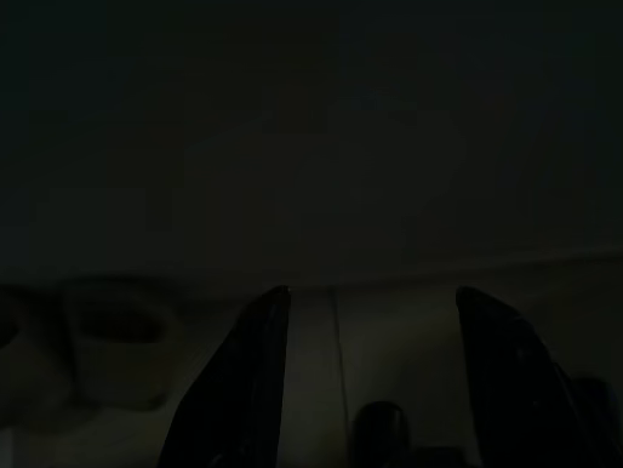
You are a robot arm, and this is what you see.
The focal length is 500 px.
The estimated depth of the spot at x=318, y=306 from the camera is 646 millimetres.
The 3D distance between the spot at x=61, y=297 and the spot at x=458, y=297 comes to 445 millimetres.
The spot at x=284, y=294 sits 103 millimetres from the camera.
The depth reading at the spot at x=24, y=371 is 448 millimetres.
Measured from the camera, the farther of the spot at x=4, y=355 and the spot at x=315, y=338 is the spot at x=315, y=338.
